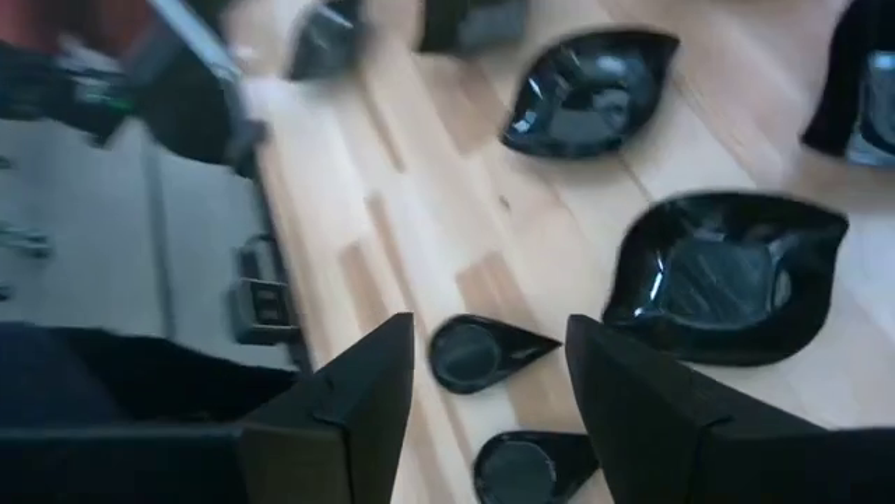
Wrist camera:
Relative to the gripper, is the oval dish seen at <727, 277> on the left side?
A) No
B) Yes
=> A
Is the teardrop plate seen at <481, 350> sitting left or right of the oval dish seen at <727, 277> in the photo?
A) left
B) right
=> A
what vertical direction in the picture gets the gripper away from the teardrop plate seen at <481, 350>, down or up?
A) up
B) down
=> A
